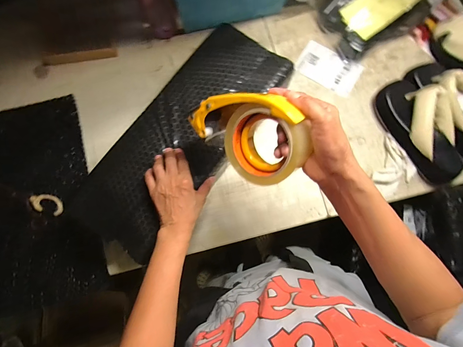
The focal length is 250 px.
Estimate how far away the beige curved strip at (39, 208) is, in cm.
57.3
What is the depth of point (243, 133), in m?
0.295
